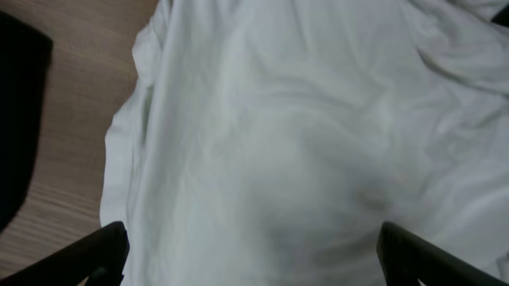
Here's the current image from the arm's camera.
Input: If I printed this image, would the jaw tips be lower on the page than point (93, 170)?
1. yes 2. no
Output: 1. yes
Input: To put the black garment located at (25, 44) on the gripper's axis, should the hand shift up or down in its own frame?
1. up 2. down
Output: 1. up
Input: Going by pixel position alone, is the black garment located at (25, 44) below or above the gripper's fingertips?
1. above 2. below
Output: 1. above
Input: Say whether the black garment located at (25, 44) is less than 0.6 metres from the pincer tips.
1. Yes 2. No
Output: 1. Yes
